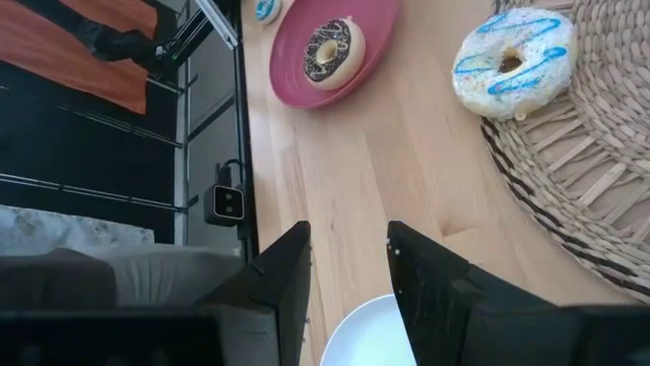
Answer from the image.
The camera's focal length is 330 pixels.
1. Which object has the smaller distance to the gripper's fingertips, the red plate @ (295, 35) or the white donut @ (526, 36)?
The white donut
2. Direction check: does moving the white plate @ (369, 341) to the white donut mean going left or right in the image?
Right
3. Answer up or down. In the frame, which way is the white donut from the white plate @ (369, 341)?
Up
4. Measured from the camera, is the red plate @ (295, 35) farther or closer than the white plate @ (369, 341)?
Farther
